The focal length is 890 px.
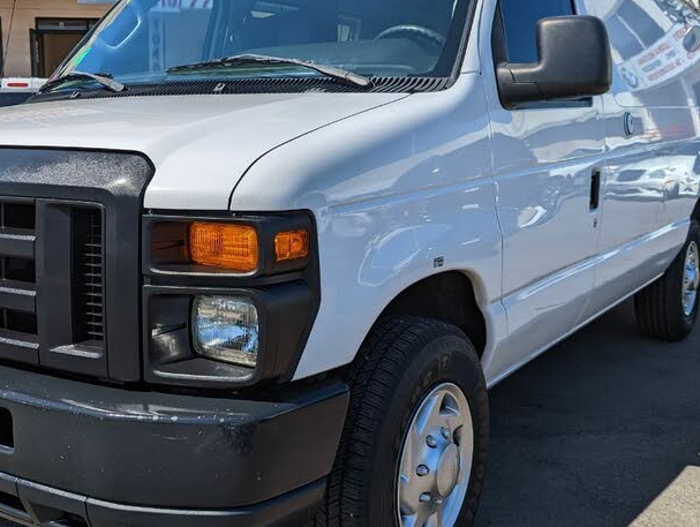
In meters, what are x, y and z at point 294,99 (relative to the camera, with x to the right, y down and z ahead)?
(-0.16, -0.48, 2.58)

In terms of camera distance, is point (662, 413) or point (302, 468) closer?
point (302, 468)

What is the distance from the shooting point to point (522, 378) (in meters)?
4.99

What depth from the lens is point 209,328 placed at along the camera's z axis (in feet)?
6.73

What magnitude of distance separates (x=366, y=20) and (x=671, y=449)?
2330 mm

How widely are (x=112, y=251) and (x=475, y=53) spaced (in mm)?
1430

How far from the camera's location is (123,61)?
132 inches

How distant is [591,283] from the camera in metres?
3.90

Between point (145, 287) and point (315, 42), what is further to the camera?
point (315, 42)

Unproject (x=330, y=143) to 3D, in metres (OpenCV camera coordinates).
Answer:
(-0.05, -0.30, 2.20)

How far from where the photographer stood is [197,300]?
2.05m

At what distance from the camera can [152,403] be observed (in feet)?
6.62

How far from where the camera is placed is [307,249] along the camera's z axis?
2.08 meters

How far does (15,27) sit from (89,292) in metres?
16.6

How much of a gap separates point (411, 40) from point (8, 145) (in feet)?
4.51

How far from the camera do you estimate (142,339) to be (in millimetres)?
2030

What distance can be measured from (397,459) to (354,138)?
87 centimetres

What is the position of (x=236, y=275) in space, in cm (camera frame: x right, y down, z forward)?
(-26, 3, 199)

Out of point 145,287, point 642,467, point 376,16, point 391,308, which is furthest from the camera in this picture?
point 642,467

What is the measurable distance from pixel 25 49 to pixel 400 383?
16232 millimetres

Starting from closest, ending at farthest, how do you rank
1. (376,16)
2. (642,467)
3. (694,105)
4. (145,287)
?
(145,287)
(376,16)
(642,467)
(694,105)

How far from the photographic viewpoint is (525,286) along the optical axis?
128 inches

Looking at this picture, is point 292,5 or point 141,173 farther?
point 292,5
